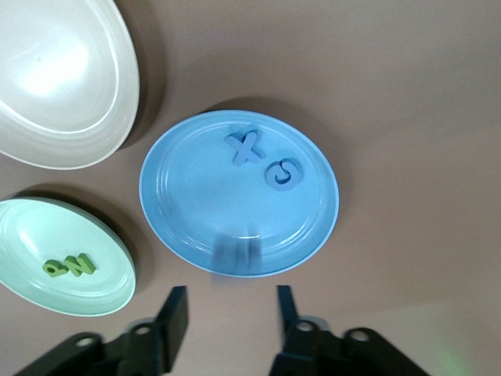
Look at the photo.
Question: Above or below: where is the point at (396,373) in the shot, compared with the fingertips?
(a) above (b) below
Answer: (b)

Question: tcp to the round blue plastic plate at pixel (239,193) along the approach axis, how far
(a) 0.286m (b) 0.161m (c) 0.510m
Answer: (b)

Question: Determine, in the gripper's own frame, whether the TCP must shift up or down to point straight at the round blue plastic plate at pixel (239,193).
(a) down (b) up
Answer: (b)

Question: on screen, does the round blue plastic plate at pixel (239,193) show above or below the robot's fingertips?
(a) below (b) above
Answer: (b)

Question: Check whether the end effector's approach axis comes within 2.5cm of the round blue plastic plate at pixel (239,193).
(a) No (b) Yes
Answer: (a)

